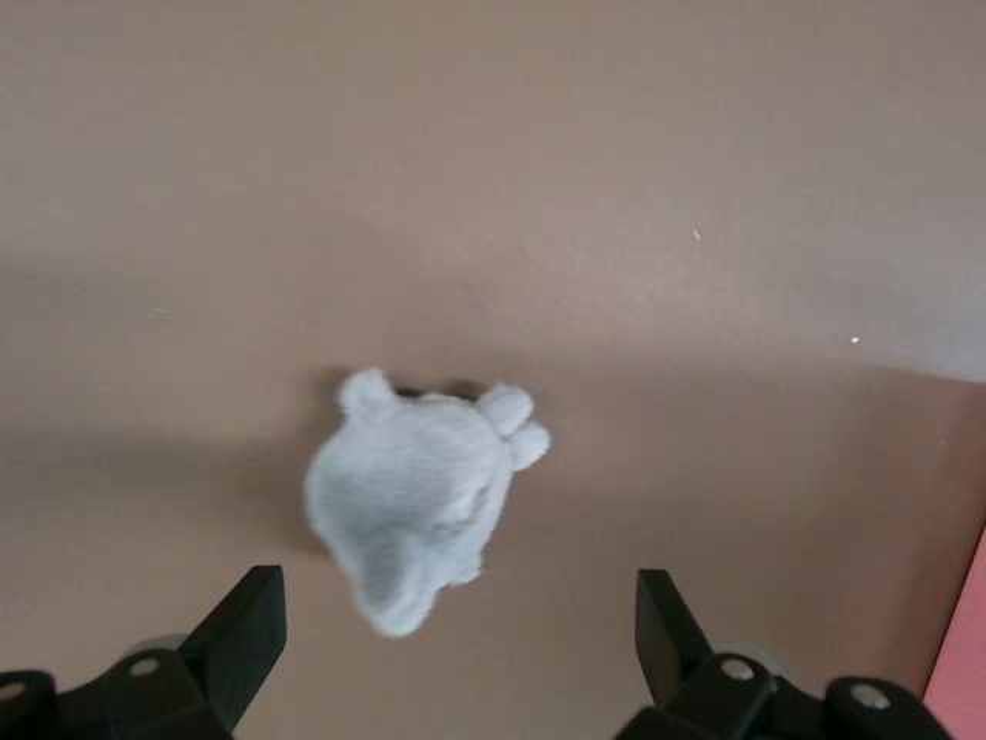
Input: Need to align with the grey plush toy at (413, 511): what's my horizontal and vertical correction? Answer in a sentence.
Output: For the TCP to aim directly at the grey plush toy at (413, 511), the required in-plane correction is 2.3 cm to the left and 0.2 cm up.
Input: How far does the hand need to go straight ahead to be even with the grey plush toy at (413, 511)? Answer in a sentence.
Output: The approach-axis offset between the TCP and the grey plush toy at (413, 511) is 7.5 cm.
